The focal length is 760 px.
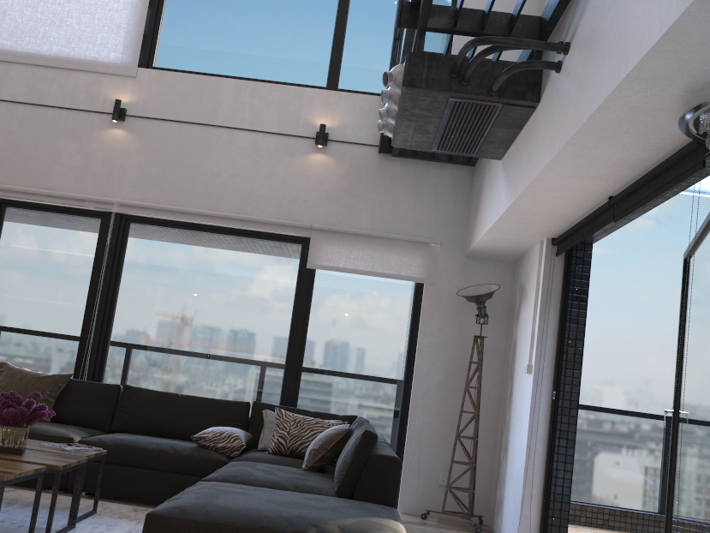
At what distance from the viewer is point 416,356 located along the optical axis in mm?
6004

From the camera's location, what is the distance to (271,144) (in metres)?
6.27

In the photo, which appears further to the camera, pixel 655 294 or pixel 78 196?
pixel 655 294

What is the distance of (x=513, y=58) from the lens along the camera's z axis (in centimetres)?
458

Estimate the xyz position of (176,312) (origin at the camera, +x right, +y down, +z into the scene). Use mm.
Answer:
(-1457, 373, 6123)

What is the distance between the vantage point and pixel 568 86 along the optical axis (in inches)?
135

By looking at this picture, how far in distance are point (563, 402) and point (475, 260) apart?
153 centimetres

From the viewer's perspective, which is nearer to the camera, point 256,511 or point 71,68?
point 256,511

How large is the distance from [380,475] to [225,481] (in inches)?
30.4

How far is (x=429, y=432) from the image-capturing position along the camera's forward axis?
5911mm

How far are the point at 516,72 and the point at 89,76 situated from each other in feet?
12.8

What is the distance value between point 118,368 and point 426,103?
3.42m

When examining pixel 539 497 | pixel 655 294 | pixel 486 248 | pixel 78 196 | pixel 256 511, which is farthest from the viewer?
pixel 655 294

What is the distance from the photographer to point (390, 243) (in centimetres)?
614

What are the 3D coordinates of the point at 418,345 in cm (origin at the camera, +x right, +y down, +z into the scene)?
(50, 63, 602)

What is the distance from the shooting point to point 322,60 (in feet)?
21.2

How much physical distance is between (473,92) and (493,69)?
0.16m

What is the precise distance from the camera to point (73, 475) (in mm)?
4634

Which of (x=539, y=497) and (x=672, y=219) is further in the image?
(x=672, y=219)

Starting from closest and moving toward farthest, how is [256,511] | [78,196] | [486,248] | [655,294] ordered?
[256,511] → [486,248] → [78,196] → [655,294]

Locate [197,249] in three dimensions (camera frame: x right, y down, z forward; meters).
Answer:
(-1.30, -0.14, 6.20)

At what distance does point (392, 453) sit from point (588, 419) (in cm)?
374

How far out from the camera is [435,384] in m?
5.97
